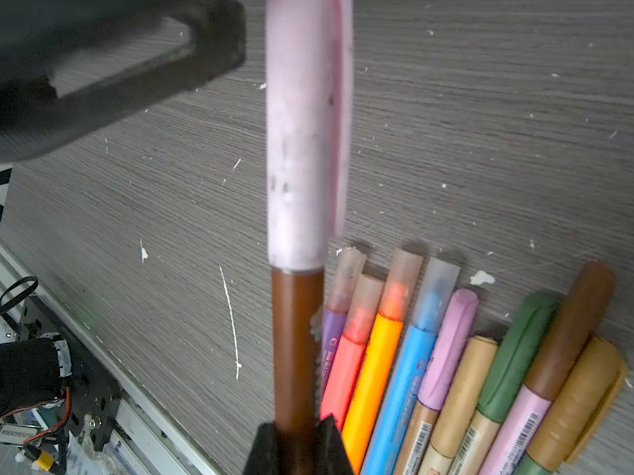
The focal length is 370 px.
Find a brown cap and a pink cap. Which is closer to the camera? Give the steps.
Brown cap: at (577, 320), depth ~ 15.7 cm
Pink cap: at (455, 332), depth ~ 18.3 cm
Compare the depths: 15.7 < 18.3
Closer to the camera: brown cap
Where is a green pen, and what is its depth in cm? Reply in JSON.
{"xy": [577, 413], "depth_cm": 15.7}
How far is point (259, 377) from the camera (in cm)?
26.1
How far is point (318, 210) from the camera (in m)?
0.07
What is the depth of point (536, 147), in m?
0.18
